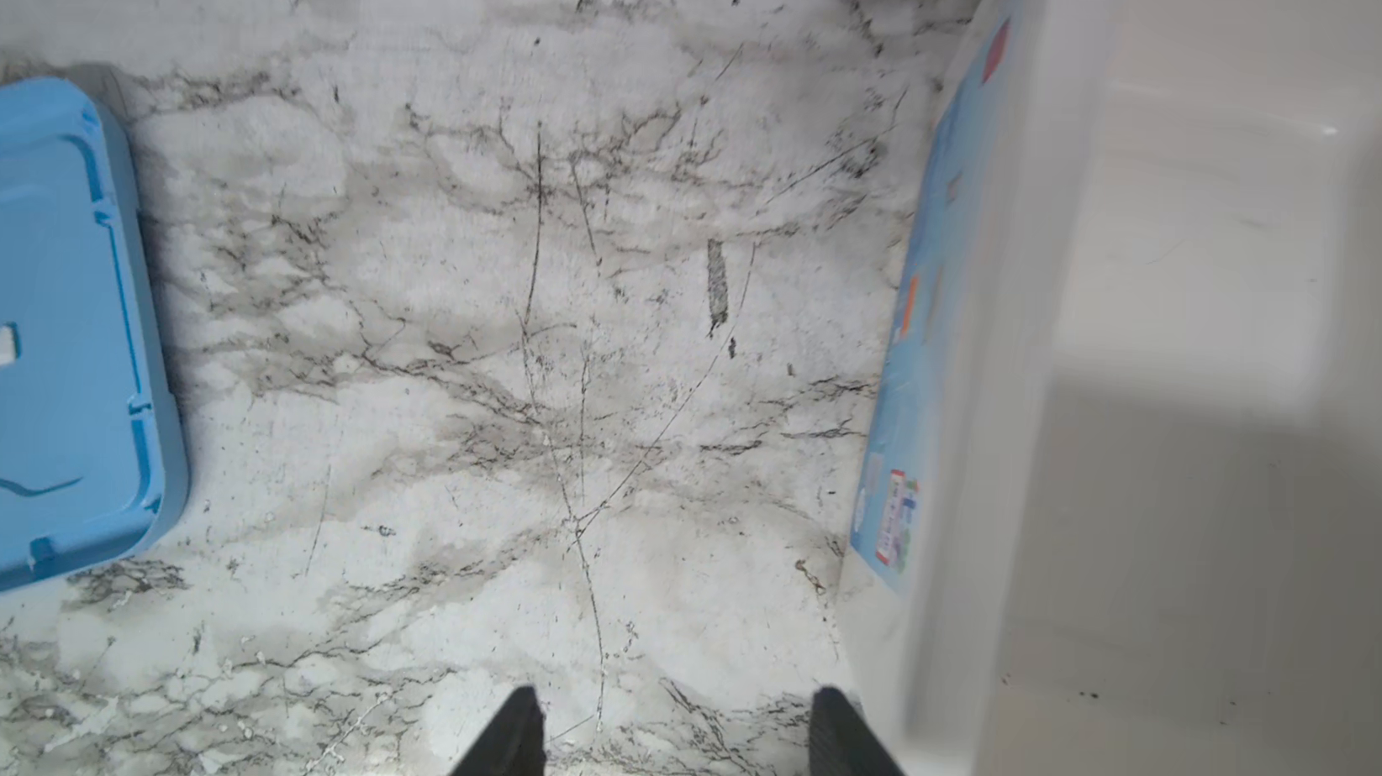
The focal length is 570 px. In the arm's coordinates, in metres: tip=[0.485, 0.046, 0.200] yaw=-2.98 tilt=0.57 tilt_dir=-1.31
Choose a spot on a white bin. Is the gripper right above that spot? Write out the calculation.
White bin: at (1205, 441)
Going straight down, the gripper lands at: (695, 548)
Offset right in the picture ≈ 0.237 m
Offset up in the picture ≈ 0.049 m
Picture right, in the arm's axes = (cos(yaw), sin(yaw)) = (cos(-2.98), sin(-2.98)) = (-0.987, -0.161)
Picture up, in the arm's axes = (-sin(yaw), cos(yaw)) = (0.161, -0.987)
Move = offset right × picture right + offset up × picture up = 0.237 × (-0.987, -0.161) + 0.049 × (0.161, -0.987) = (-0.226, -0.087) m
Goal = tip + move = (0.485, 0.046) + (-0.226, -0.087) = (0.259, -0.041) m
Length of the move = √((-0.226)² + (-0.087)²) = 0.242 m
Lined up (within 0.02 m)? 0.242 ≥ 0.02, so no
